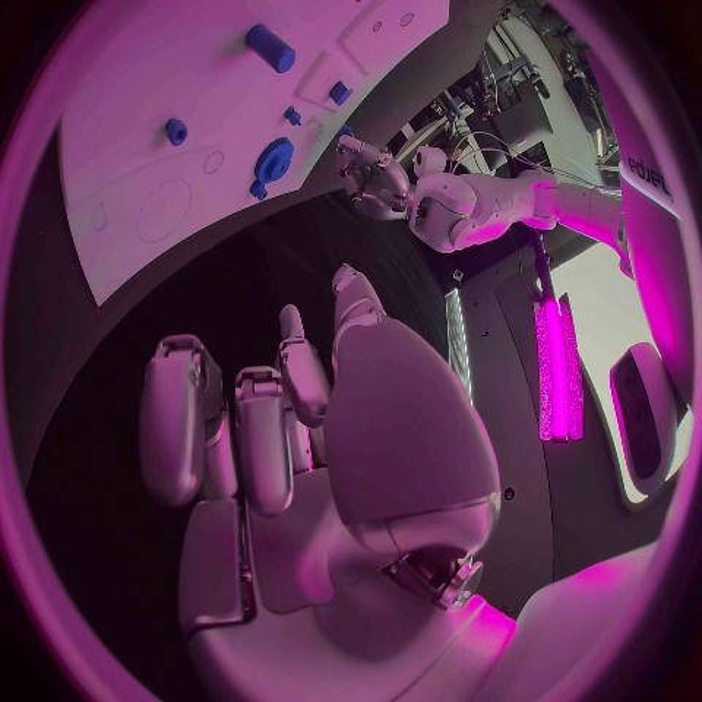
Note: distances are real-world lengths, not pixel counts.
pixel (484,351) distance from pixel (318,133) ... 1.96 m
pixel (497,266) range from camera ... 2.02 m
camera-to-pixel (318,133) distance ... 0.25 m
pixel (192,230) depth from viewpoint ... 0.19 m
